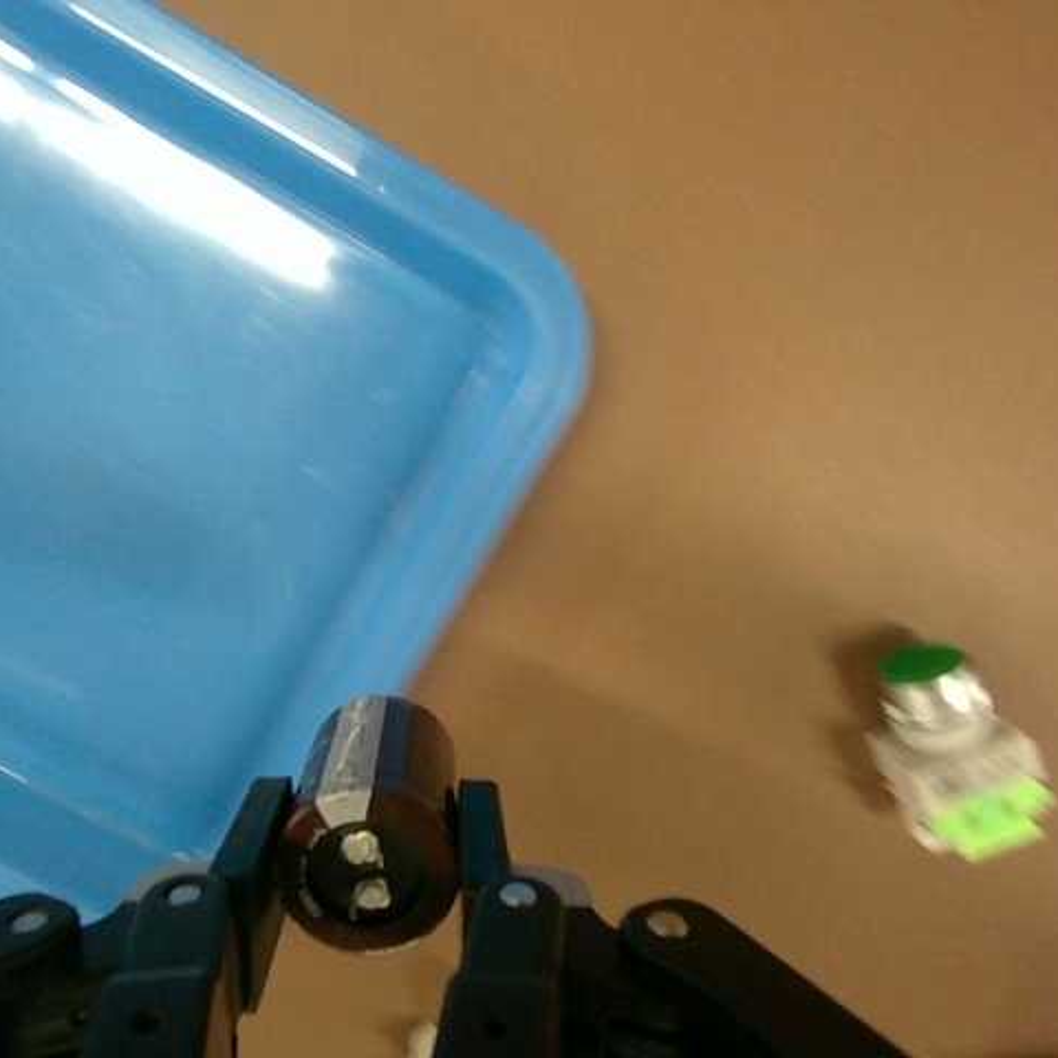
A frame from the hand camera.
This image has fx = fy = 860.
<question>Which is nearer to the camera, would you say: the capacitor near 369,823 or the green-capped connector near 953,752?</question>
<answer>The capacitor</answer>
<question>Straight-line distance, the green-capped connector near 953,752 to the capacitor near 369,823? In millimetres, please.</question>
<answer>Around 217 millimetres</answer>
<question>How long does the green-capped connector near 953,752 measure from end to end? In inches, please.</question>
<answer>Around 2.7 inches</answer>
